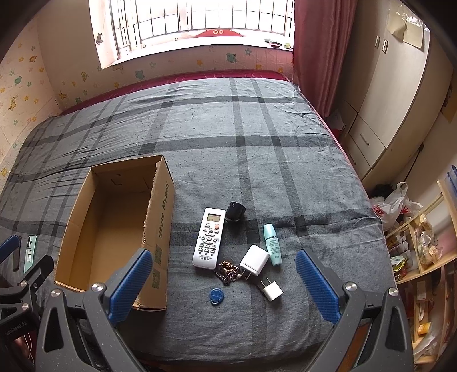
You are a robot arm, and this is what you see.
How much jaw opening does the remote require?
Close to 4.8 centimetres.
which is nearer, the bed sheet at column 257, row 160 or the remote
Should be the remote.
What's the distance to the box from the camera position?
Estimated at 32.8 centimetres.
